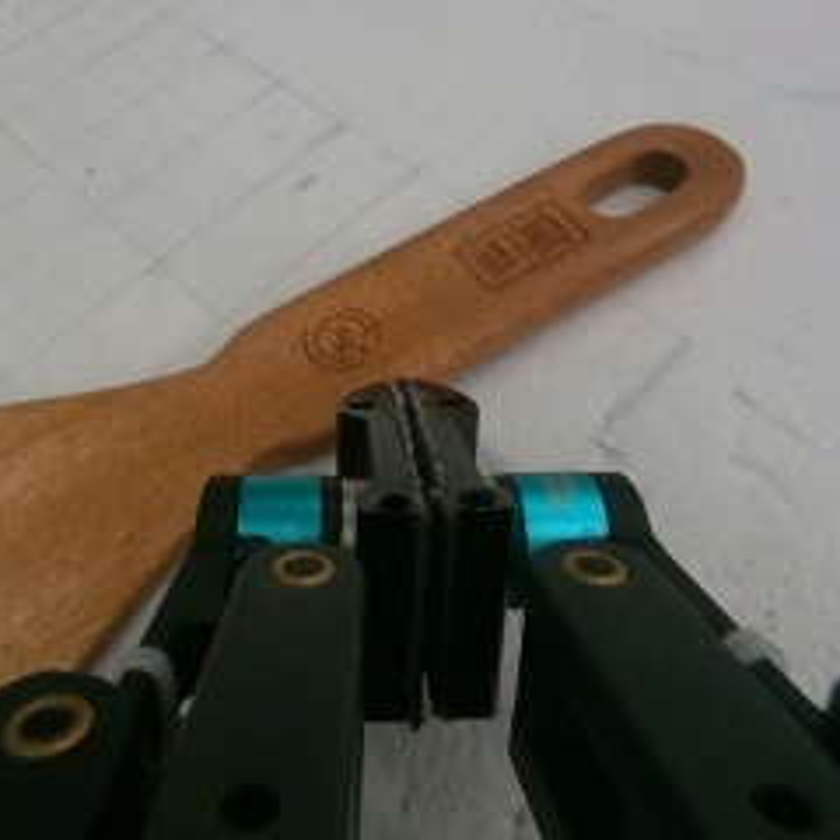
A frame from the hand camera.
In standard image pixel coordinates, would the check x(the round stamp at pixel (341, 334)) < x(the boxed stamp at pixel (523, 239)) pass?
Yes
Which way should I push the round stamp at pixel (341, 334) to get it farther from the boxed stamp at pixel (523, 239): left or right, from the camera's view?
Left
